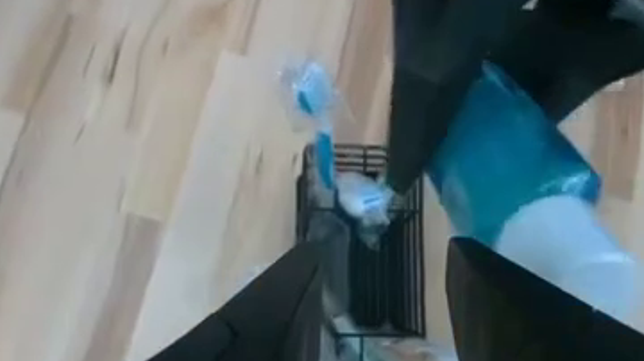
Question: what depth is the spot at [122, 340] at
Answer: 0.425 meters

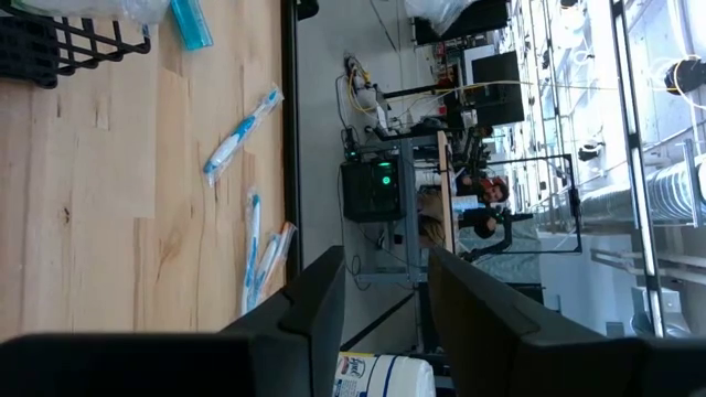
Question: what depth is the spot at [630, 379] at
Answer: 0.037 meters

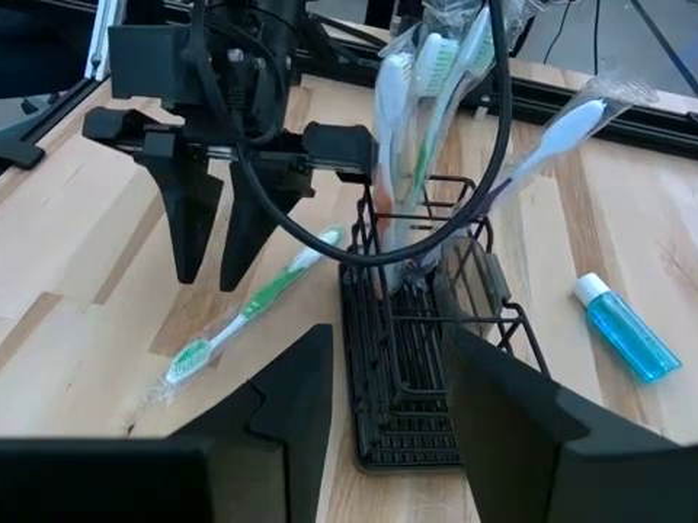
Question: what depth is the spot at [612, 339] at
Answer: 0.356 meters

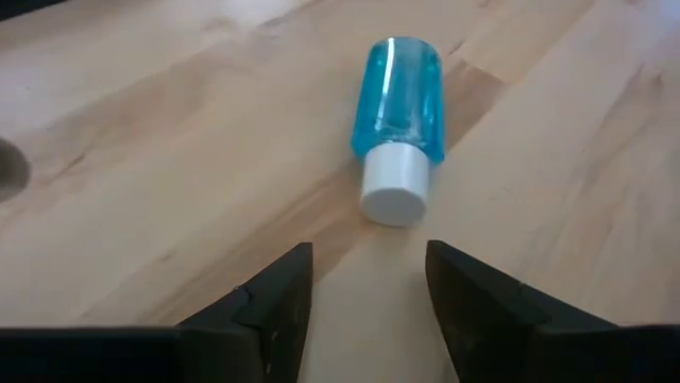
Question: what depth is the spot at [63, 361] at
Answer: 0.035 meters

